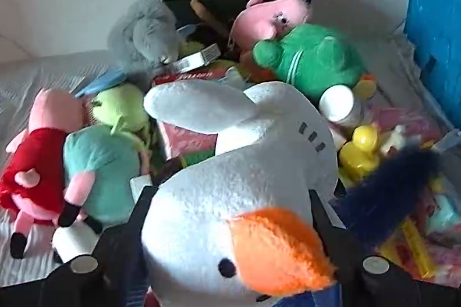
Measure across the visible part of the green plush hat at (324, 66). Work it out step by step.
Real size ≈ 11.3 cm
Opposite edges: (282, 38), (353, 86)
Apparent size = √((353 − 282)² + (86 − 38)²) = 86 px
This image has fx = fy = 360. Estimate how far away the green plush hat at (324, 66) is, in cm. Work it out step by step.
Distance = focal length × real size / apparent size = 360 × 11.3 / 86 = 47.3 cm
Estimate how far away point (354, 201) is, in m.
0.315
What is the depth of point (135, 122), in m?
0.393
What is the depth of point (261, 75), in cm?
49.1
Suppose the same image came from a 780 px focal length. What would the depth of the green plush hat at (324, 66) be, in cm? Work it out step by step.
Distance = focal length × real size / apparent size = 780 × 11.3 / 86 = 102.5 cm
